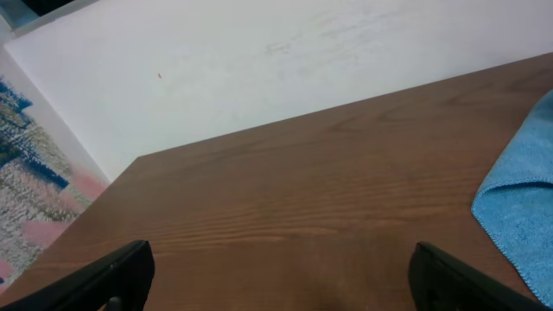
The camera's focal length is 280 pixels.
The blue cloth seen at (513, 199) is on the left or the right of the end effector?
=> My answer: right.
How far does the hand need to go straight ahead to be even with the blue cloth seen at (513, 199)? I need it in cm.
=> The blue cloth seen at (513, 199): 15.5 centimetres.
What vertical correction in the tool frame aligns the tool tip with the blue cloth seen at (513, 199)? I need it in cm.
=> Shift 8.6 centimetres down.
